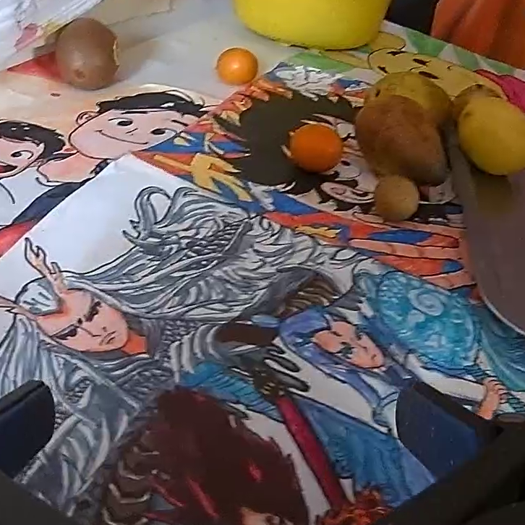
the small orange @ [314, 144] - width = 0.03 m
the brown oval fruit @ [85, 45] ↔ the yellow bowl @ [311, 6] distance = 0.24 m
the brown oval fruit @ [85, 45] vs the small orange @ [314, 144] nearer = The small orange
